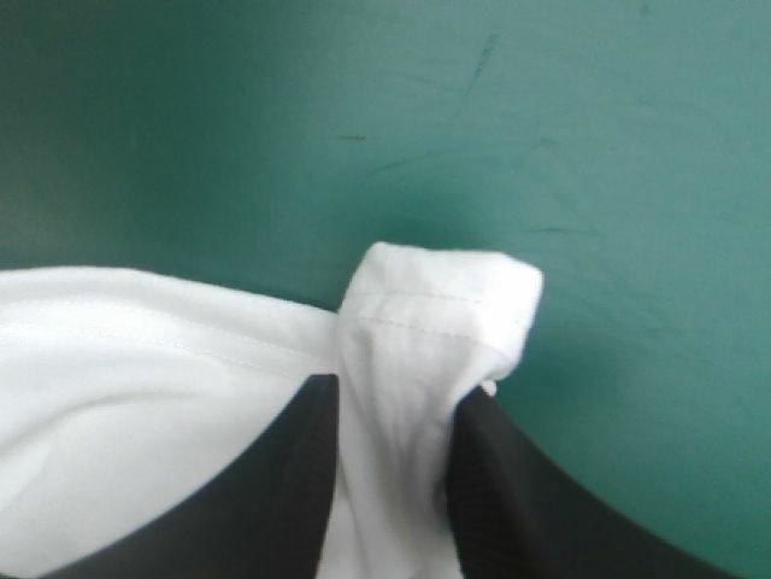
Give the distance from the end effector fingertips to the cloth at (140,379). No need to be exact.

0.07 m

